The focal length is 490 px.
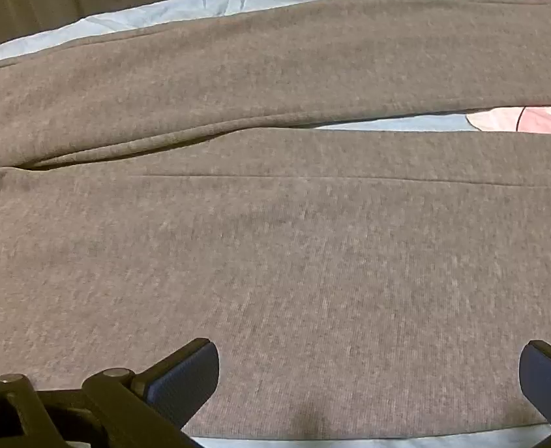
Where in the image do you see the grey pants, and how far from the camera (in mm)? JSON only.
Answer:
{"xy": [362, 257], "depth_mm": 277}

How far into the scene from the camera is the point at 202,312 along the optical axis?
0.875 feet

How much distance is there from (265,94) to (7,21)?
1264 millimetres

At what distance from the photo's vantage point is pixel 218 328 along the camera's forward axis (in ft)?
0.851

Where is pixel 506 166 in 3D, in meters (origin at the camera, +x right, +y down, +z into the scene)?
(0.159, -0.041, 0.309)

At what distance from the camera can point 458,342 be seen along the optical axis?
0.784 feet

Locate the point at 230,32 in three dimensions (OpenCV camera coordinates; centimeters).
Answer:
(-4.7, -17.8, 43.1)

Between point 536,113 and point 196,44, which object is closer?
point 536,113

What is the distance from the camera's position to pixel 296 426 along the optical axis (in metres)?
0.223

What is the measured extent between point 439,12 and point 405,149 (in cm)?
19.2

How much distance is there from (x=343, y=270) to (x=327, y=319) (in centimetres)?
3.2

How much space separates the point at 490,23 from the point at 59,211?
0.411 meters

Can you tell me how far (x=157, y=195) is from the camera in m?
0.322

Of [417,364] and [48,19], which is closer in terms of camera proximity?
[417,364]

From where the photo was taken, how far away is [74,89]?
16.37 inches

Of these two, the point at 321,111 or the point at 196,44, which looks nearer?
the point at 321,111

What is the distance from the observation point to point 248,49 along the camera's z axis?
1.331 feet

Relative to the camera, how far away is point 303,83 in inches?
14.49
